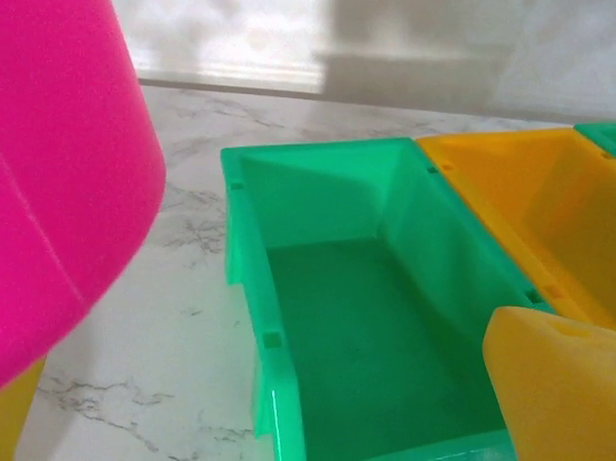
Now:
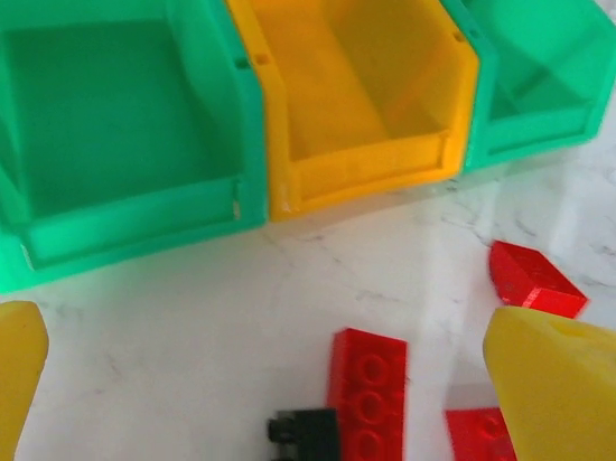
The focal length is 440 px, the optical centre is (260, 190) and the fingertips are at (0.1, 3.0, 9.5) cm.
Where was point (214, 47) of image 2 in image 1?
[497, 281]
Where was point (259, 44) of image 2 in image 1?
[542, 274]
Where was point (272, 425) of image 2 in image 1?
out of view
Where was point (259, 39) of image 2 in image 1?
[541, 270]
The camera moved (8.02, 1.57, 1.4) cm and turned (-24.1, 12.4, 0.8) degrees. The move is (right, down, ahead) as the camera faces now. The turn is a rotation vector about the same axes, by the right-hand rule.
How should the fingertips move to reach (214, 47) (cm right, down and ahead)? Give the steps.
Match in image 1: (497, 281)
Lens distortion: small
Corrected for the turn = (497, 281) rotated by (24.1, -12.4, -0.8) degrees = (385, 90)
Shift in x = 385 - 214 = 171 px
Pixels from centre = 385 - 260 = 125 px
Depth = (focal length · move right - pixels from centre · move ahead) / shift = (440 · 8.02 - 125 · 1.4) / 171 = (3528.8 - 175) / 171 = 3353.8 / 171 = 19.6 cm
Right of the camera = (x - centre x) · depth / focal length = (214 - 260) · 19.6 / 440 = -2.0 cm
Down from the camera = (y - centre y) · depth / focal length = (47 - 190) · 19.6 / 440 = -6.4 cm
Offset = (right, down, depth) - fingertips = (-2.0, -6.4, 19.6) - (0.1, 3.0, 9.5) = (-2.1, -9.4, 10.1) cm
Between the fingers? no
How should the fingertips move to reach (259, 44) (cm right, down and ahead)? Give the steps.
Match in image 1: (542, 274)
Lens distortion: small
Corrected for the turn = (542, 274) rotated by (24.1, -12.4, -0.8) degrees = (424, 83)
Shift in x = 424 - 259 = 165 px
Pixels from centre = 424 - 260 = 164 px
Depth = (focal length · move right - pixels from centre · move ahead) / shift = (440 · 8.02 - 164 · 1.4) / 165 = (3528.8 - 229.6) / 165 = 3299.2 / 165 = 20.0 cm
Right of the camera = (x - centre x) · depth / focal length = (259 - 260) · 20.0 / 440 = 0.0 cm
Down from the camera = (y - centre y) · depth / focal length = (44 - 190) · 20.0 / 440 = -6.6 cm
Offset = (right, down, depth) - fingertips = (0.0, -6.6, 20.0) - (0.1, 3.0, 9.5) = (-0.1, -9.6, 10.5) cm
Between the fingers? no
